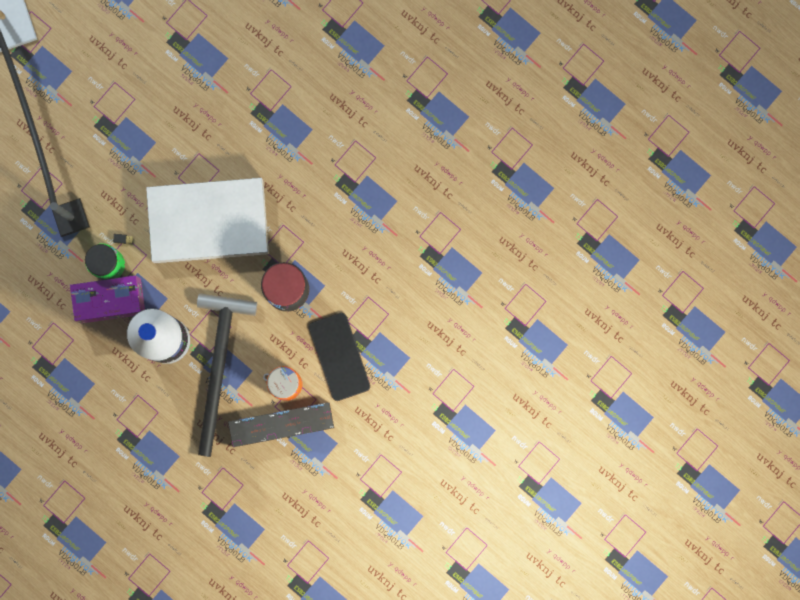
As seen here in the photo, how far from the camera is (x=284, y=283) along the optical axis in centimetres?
390.5

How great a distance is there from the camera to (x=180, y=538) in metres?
4.009

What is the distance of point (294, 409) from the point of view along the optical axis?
3988 mm

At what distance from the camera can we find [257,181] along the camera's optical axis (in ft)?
13.152

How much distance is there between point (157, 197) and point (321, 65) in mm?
399

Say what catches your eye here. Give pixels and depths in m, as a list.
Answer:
- phone [339,356]: 4.023 m
- box [207,220]: 4.004 m

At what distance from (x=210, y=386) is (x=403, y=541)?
46.1 centimetres

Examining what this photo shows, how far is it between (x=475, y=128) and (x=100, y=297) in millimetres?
770

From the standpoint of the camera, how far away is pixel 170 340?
12.422ft

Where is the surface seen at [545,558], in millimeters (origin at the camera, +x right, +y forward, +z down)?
(271, 4005, 481)

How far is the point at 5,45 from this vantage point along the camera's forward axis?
3.914 metres

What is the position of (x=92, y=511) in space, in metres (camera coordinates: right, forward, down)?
(-0.573, 4.013, 0.394)

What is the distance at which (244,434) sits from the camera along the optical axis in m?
3.985

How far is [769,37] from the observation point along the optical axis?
13.350 ft

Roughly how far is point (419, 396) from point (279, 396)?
28.0 cm
